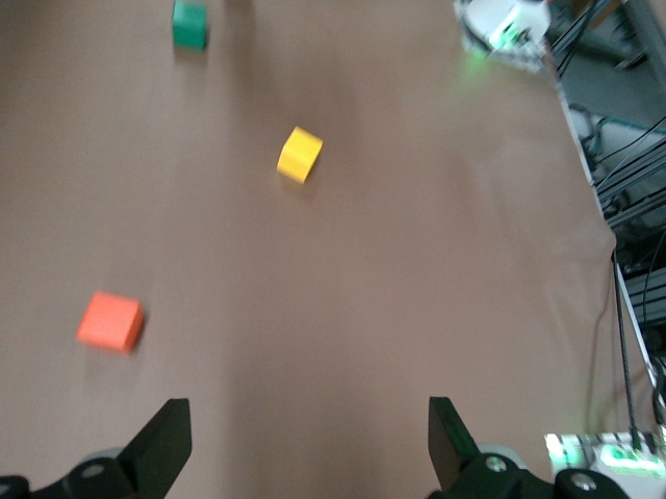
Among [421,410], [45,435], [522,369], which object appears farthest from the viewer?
[522,369]

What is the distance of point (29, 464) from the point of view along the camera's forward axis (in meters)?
0.412

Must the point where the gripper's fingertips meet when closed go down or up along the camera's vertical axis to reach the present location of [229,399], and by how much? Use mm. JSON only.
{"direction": "down", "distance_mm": 118}

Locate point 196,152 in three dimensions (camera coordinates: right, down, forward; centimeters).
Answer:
(-21.5, -15.6, 61.6)

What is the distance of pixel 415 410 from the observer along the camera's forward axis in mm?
565

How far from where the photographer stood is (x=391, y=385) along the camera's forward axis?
0.569 m

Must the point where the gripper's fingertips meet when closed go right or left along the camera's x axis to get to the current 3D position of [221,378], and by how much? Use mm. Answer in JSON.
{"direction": "left", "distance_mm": 133}

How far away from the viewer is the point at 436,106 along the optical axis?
83.8cm

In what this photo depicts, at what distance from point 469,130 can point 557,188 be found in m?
0.228

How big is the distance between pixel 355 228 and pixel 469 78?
0.522 meters

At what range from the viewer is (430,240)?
691mm

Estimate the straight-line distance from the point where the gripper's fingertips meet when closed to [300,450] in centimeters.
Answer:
38.2

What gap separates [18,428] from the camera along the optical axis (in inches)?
16.55

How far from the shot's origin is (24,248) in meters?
0.489

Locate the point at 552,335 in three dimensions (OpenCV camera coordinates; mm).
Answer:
(375, 142, 695)

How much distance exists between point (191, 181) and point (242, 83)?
22.1cm

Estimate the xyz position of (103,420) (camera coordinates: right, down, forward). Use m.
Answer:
(-0.260, 0.186, 0.446)

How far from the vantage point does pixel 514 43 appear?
993 mm

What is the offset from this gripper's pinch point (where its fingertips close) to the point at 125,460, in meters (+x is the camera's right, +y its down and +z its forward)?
(-0.050, -0.003, -0.051)

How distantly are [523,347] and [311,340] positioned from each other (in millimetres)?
364

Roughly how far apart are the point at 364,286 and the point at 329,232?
0.332ft

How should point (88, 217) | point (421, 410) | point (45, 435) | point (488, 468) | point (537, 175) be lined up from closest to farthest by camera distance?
point (488, 468) → point (45, 435) → point (88, 217) → point (421, 410) → point (537, 175)

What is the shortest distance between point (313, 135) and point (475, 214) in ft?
1.080

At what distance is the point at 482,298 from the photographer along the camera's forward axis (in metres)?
0.678

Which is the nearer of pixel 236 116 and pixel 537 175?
pixel 236 116

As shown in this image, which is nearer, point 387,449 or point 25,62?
point 387,449

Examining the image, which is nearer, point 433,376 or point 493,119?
point 433,376
